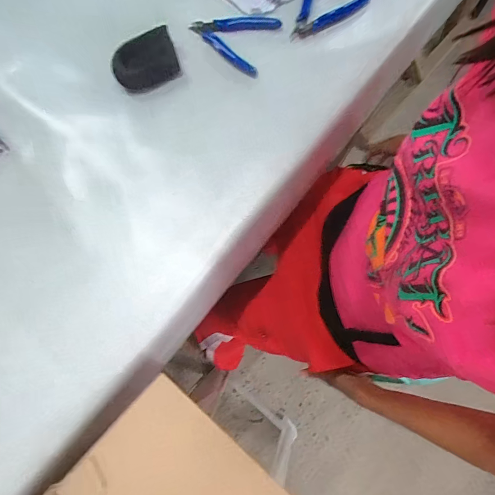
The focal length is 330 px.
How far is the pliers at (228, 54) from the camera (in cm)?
45.8
